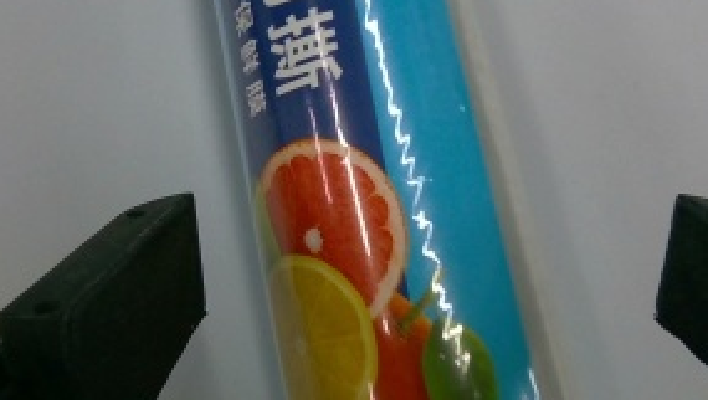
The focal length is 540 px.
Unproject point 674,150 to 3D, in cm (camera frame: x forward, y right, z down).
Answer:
(16.6, 10.2, -1.6)

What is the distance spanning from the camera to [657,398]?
0.148m

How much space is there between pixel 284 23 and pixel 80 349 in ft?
0.218

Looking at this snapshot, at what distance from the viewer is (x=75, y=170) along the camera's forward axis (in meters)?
0.144

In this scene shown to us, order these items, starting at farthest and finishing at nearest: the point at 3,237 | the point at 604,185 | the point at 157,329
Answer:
the point at 604,185, the point at 3,237, the point at 157,329

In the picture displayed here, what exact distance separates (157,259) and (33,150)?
86mm

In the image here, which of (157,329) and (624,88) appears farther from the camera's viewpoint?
(624,88)

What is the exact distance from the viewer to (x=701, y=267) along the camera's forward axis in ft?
0.271

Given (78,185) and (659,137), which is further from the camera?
(659,137)

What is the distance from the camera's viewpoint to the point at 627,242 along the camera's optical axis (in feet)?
0.515

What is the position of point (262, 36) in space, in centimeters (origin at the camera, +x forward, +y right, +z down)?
(10.5, -1.8, -3.2)

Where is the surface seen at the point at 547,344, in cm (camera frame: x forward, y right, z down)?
(14.8, 5.4, 4.0)

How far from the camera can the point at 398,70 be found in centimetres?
9.9

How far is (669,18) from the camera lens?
177 mm

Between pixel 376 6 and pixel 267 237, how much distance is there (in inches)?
1.89

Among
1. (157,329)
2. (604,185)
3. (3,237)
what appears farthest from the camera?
(604,185)

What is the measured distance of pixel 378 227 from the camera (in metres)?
0.093

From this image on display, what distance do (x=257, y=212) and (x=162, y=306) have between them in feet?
0.094

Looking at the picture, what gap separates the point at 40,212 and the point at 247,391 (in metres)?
0.069

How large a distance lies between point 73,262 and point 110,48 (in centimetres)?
9.9

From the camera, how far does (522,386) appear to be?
0.092 metres

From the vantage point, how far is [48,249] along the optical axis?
0.139 m

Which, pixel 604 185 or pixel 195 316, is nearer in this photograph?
pixel 195 316
